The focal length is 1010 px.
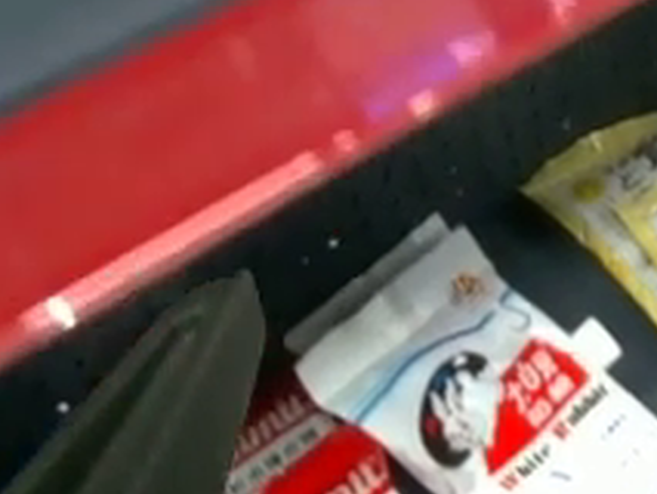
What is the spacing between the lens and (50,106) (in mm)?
225

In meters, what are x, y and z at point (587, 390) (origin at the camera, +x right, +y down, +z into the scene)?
(0.152, 0.085, 0.581)

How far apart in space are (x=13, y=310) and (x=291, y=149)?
67mm

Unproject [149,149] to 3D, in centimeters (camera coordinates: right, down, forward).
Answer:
(-3.5, -1.9, 23.1)

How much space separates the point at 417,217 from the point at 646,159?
171 mm

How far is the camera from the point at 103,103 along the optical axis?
227 millimetres

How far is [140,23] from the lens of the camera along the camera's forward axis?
229 millimetres

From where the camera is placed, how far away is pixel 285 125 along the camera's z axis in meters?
0.24

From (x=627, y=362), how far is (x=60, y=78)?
0.48 metres

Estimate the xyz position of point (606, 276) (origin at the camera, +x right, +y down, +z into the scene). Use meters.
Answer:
(0.189, 0.019, 0.675)

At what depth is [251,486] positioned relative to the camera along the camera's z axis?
0.63 metres

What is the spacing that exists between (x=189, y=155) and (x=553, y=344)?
40.9cm

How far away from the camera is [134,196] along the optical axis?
0.23 m

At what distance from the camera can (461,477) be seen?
56.7cm

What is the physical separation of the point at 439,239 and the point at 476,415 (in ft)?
0.56

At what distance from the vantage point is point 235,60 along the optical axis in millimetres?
232

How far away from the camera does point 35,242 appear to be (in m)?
0.23

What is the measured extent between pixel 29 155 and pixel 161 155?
0.03m
